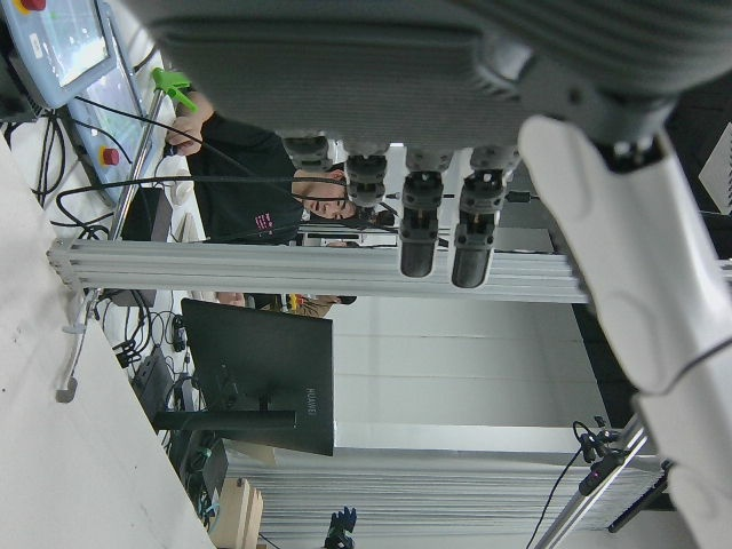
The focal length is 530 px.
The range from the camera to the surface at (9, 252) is 23.2 inches.
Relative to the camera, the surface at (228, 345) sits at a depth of 45.5 inches.
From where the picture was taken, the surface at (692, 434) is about 3.3 inches away.
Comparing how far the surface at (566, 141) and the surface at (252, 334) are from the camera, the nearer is the surface at (566, 141).
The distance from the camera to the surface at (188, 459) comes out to 54.0 inches.
